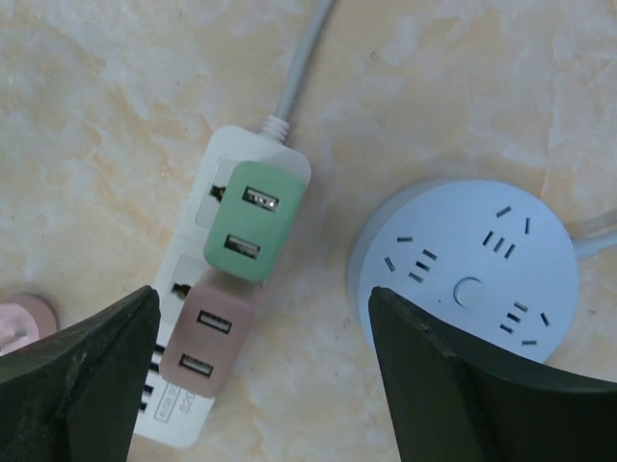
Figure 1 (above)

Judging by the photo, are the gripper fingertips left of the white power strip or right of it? right
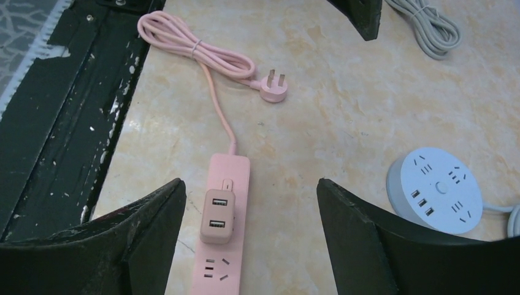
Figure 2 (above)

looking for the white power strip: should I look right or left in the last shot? right
